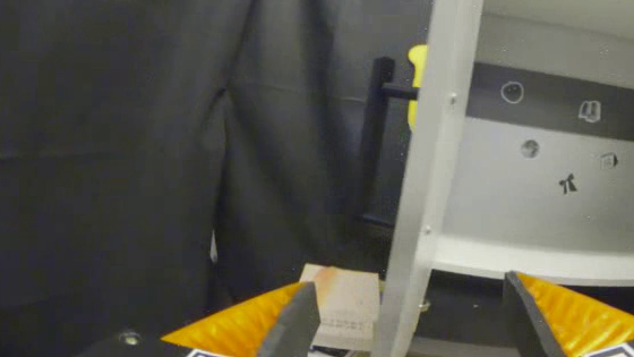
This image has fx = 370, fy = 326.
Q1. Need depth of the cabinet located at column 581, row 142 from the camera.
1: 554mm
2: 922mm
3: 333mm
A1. 1

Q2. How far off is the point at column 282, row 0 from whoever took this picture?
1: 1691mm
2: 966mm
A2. 2

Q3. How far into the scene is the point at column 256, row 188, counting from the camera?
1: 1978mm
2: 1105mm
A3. 2

